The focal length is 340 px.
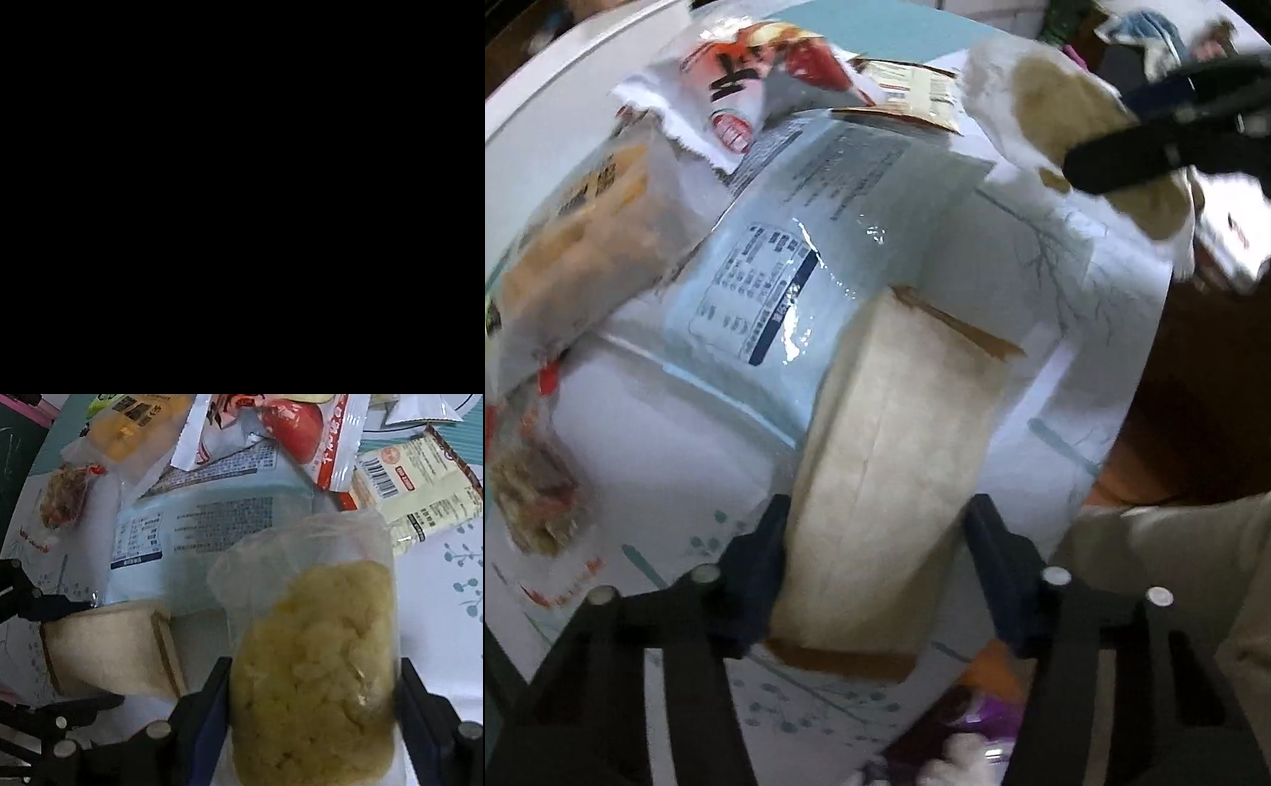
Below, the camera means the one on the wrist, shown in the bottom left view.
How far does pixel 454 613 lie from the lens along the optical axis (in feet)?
0.49

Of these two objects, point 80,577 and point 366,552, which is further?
point 80,577

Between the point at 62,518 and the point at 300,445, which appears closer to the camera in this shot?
the point at 300,445

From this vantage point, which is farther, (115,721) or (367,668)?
(115,721)

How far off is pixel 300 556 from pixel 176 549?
9.0 cm

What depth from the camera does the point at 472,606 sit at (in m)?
0.14

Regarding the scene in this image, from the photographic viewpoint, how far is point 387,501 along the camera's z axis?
0.523ft

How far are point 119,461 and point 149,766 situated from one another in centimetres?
17.9

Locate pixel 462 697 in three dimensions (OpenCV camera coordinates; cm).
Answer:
(10.9, 5.7, 13.7)

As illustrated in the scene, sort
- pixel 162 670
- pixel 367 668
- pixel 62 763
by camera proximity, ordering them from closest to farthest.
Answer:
pixel 62 763
pixel 367 668
pixel 162 670

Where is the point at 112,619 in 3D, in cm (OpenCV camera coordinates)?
(-7.8, 1.8, 19.1)

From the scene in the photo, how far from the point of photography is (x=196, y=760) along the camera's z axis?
7.5 centimetres

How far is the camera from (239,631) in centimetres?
11.7

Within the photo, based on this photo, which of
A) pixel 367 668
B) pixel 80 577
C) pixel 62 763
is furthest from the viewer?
pixel 80 577

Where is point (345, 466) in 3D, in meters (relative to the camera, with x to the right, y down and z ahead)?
(0.049, -0.061, 0.151)

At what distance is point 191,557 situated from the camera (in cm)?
17.7

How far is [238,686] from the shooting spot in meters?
0.10

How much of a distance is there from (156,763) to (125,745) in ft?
0.04

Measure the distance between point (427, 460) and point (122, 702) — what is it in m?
0.24

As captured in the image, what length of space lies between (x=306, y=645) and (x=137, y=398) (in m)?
0.21

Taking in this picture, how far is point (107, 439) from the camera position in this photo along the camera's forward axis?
0.661 feet

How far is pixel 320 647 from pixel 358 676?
1.4 cm

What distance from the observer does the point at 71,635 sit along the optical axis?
202mm
